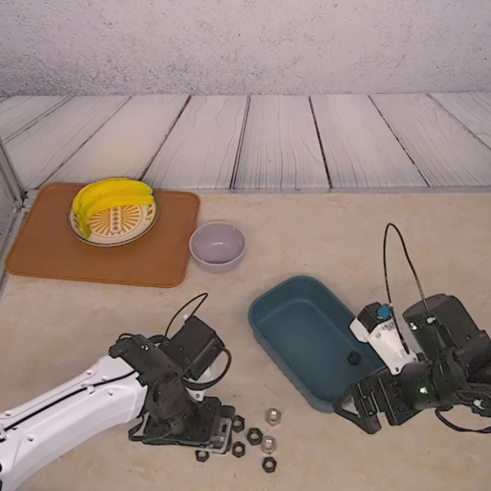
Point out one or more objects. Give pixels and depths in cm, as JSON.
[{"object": "lilac plastic bowl", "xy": [218, 246], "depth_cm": 109.0}, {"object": "patterned round plate", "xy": [125, 224], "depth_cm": 116.0}, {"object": "yellow banana bunch", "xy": [103, 193], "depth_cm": 115.8}, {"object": "brown rectangular mat", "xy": [47, 248], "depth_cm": 113.0}]
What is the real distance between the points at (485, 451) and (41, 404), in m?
0.706
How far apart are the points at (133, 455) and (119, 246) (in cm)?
42.4
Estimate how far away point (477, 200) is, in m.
1.228
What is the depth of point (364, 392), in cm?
66.4
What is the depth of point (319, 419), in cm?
88.9
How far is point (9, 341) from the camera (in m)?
1.003
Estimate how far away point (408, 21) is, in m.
0.961
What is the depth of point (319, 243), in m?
1.137
